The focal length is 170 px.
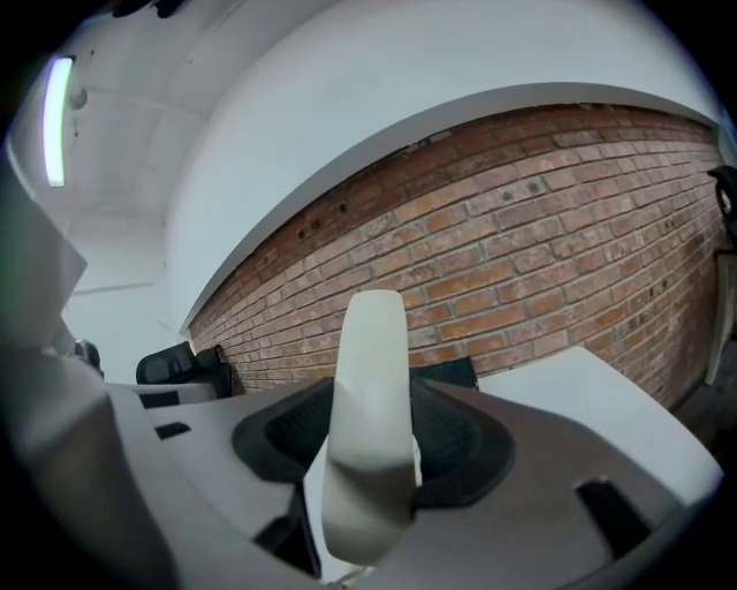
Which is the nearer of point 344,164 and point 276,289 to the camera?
point 344,164

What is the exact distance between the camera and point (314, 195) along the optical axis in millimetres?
497

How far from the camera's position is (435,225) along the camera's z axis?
1.430ft

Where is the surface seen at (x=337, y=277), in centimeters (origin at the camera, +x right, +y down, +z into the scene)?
(-11.2, -5.8, 57.2)

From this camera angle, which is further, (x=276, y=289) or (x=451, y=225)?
(x=276, y=289)

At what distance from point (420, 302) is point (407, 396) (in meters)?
0.403

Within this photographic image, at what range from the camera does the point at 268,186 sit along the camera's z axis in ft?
1.534

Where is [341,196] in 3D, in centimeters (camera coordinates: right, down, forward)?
(-10.1, -32.8, 53.3)

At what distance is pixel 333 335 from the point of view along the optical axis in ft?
1.990

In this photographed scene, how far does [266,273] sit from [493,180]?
91.0 cm

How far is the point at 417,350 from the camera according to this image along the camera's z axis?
1.614 ft

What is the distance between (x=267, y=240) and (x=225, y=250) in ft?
0.650

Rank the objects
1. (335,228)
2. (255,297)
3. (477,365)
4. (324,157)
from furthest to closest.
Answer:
(255,297) > (335,228) > (477,365) > (324,157)

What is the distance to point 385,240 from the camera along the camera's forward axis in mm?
495

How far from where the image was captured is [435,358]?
47.3cm

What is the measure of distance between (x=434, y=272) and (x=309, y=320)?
481mm

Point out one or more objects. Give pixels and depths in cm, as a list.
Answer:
- cream telephone handset [372, 379]: 9.4 cm

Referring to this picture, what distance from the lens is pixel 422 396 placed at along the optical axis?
79mm
